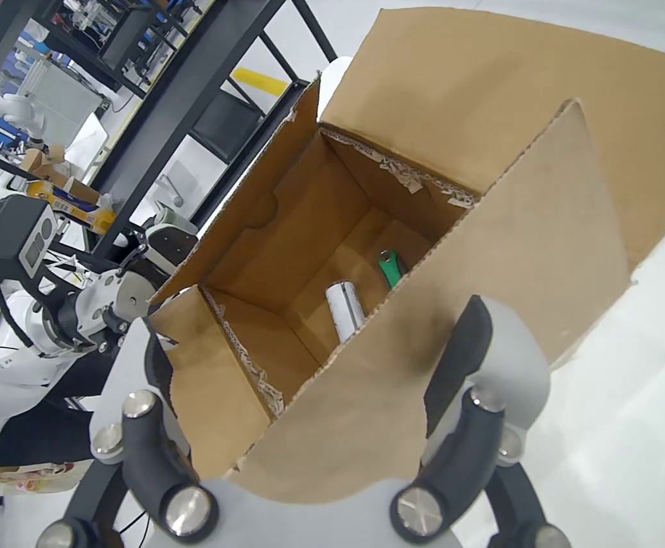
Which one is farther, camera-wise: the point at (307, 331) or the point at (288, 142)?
the point at (307, 331)
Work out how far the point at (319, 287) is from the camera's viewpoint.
46.5 centimetres
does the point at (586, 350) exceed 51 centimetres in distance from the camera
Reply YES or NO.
NO
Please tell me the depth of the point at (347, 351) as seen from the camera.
10.5 centimetres
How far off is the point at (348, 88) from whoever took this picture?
32.5 centimetres
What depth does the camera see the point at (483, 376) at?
7.9 centimetres
